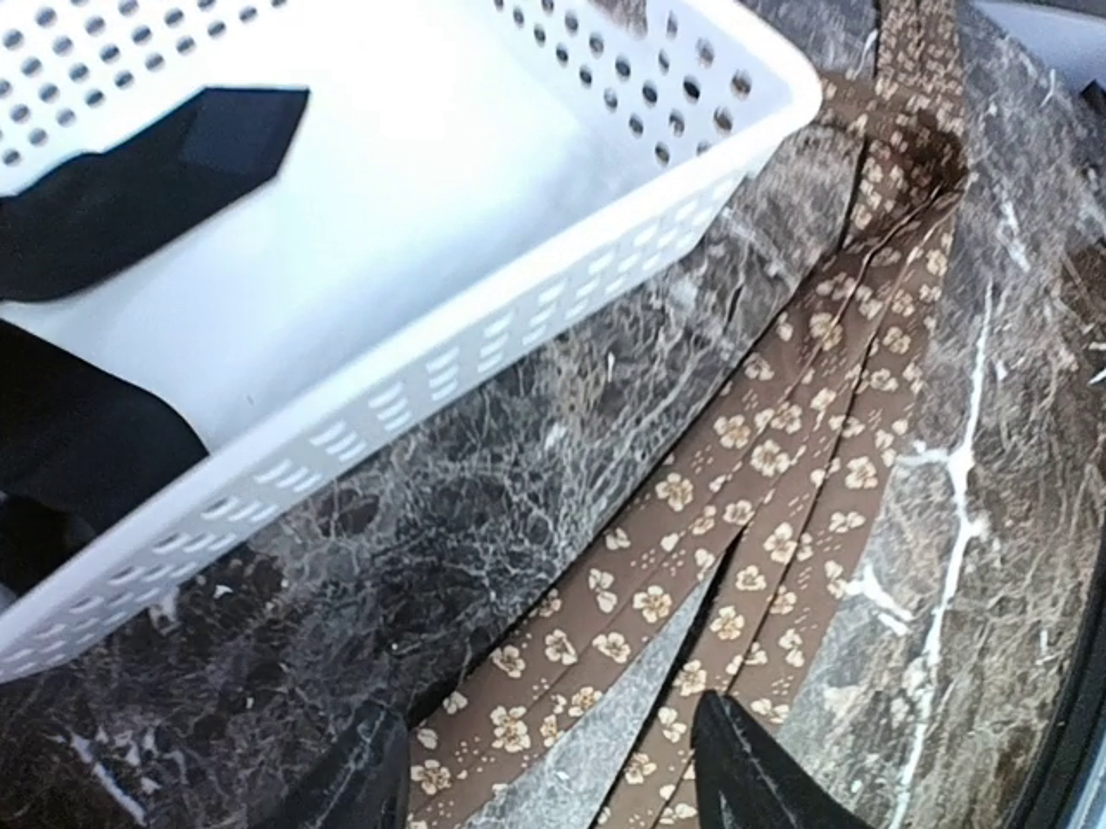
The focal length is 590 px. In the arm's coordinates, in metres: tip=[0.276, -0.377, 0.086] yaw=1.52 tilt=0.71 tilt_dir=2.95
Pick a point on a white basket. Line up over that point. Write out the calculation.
White basket: pixel (496, 168)
Where the gripper would land: (521, 675)
Offset right in the image ~ -0.010 m
Offset up in the image ~ 0.169 m
Image right, in the arm's axes = (cos(yaw), sin(yaw)) = (cos(1.52), sin(1.52)) = (0.051, 0.999)
Image up, in the arm's axes = (-sin(yaw), cos(yaw)) = (-0.999, 0.051)
Move = offset right * image right + offset up * image up = -0.010 * (0.051, 0.999) + 0.169 * (-0.999, 0.051) = (-0.169, -0.001) m
New position = tip + move = (0.276, -0.377) + (-0.169, -0.001) = (0.107, -0.378) m
Length of the move = sqrt((-0.169)**2 + (-0.001)**2) = 0.169 m
Lined up before moving (within 0.02 m)? 0.169 >= 0.02, so no
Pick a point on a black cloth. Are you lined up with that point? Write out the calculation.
Black cloth: pixel (97, 215)
Where the gripper would land: (521, 675)
Offset right in the image ~ -0.163 m
Offset up in the image ~ 0.150 m
Image right, in the arm's axes = (cos(yaw), sin(yaw)) = (cos(1.52), sin(1.52)) = (0.051, 0.999)
Image up, in the arm's axes = (-sin(yaw), cos(yaw)) = (-0.999, 0.051)
Move = offset right * image right + offset up * image up = -0.163 * (0.051, 0.999) + 0.150 * (-0.999, 0.051) = (-0.158, -0.155) m
New position = tip + move = (0.276, -0.377) + (-0.158, -0.155) = (0.118, -0.532) m
Length of the move = sqrt((-0.158)**2 + (-0.155)**2) = 0.221 m
Lined up (within 0.02 m)? 0.221 >= 0.02, so no
